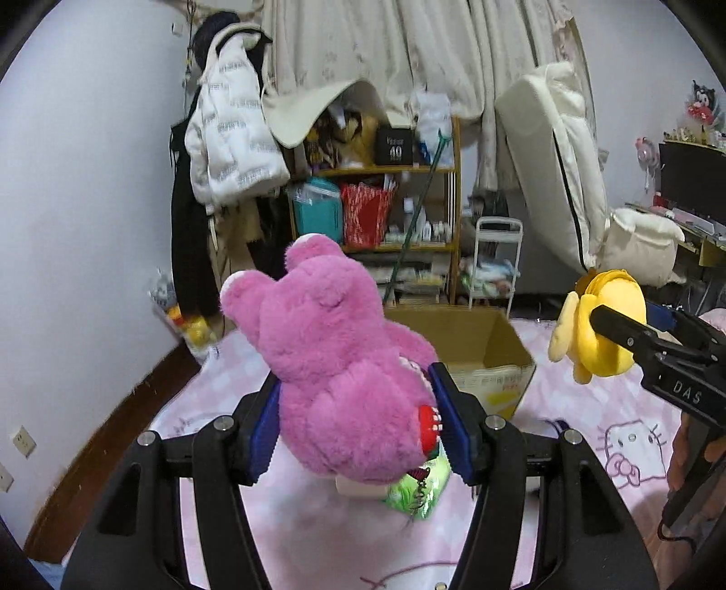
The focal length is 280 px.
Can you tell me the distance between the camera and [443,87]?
980mm

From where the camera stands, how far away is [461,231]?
1119mm

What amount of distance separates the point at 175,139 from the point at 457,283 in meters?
1.340

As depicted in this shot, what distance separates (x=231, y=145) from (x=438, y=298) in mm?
1043

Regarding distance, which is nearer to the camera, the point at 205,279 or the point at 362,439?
the point at 362,439

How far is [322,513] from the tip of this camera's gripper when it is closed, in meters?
0.233

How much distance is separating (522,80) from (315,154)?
830mm

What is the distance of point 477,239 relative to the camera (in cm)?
93.8

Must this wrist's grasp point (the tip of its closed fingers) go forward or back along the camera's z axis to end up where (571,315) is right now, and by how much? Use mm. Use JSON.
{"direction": "forward", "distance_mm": 24}

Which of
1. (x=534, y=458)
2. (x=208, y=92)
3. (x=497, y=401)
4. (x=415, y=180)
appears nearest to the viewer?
(x=534, y=458)

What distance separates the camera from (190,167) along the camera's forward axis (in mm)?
771

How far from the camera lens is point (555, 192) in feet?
2.364

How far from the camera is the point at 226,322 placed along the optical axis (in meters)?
1.124

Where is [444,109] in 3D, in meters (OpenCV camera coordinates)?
(0.345, -0.749, 0.909)

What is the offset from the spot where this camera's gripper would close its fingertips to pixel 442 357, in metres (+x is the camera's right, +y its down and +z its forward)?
(0.138, 0.068, 0.314)

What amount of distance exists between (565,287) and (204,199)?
6.262 ft

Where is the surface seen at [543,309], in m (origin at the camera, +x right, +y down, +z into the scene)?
(1.055, 0.077, 1.356)

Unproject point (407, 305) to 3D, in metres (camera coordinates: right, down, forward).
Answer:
(0.221, 0.043, 1.269)

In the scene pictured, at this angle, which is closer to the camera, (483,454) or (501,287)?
(483,454)

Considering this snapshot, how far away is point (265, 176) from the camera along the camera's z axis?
0.745 m

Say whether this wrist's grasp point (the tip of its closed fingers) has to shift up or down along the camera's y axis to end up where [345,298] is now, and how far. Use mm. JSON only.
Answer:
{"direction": "up", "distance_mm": 34}

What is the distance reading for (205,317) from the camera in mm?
1037

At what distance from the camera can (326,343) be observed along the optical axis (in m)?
0.093

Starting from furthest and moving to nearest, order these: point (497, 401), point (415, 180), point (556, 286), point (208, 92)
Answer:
point (556, 286) > point (415, 180) > point (208, 92) > point (497, 401)

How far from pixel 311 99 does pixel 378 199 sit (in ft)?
1.585

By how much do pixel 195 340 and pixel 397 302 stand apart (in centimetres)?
92.8

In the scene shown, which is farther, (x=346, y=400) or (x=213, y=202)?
(x=213, y=202)
